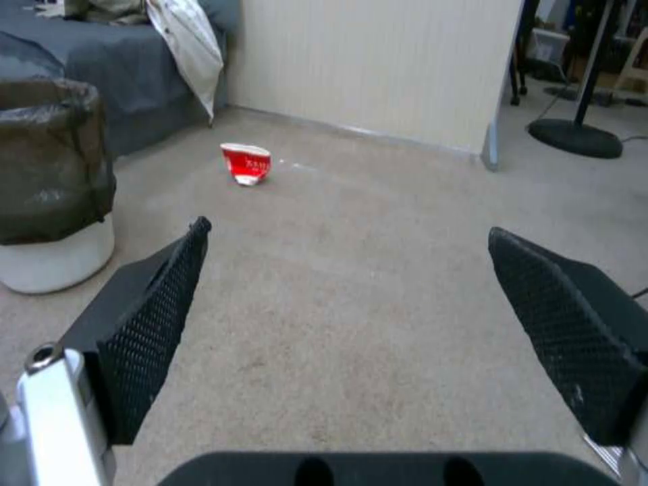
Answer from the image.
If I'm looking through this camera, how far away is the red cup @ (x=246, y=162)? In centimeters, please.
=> The depth is 100.0 centimeters.
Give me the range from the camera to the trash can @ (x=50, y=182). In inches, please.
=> The depth is 21.6 inches.
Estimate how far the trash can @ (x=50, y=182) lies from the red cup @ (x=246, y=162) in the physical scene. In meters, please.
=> My estimate is 0.515 meters.
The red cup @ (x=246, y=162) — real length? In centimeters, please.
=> around 14.4 centimeters
